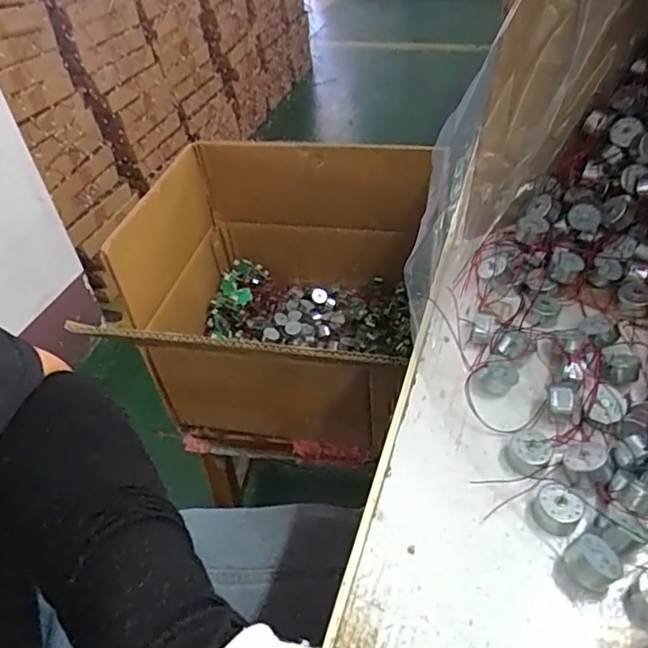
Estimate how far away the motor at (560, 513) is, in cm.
29.9
